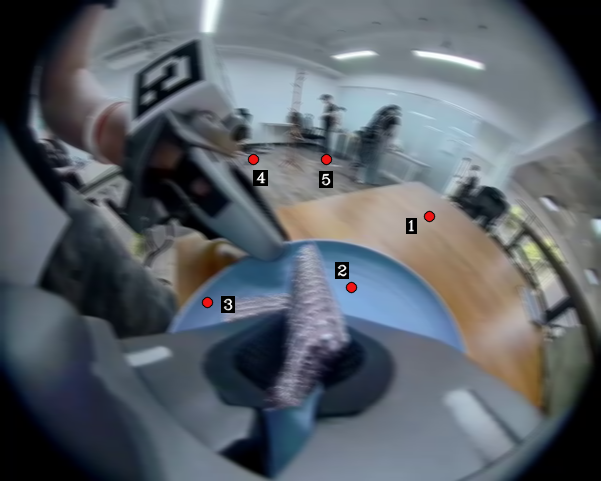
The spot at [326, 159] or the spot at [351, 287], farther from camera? The spot at [326, 159]
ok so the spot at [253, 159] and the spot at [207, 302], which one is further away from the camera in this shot The spot at [253, 159]
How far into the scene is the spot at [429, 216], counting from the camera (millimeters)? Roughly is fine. Around 318 millimeters
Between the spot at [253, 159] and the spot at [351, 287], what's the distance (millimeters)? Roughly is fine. Around 3604 millimeters
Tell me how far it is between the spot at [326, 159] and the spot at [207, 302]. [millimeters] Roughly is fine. Around 4139 millimeters
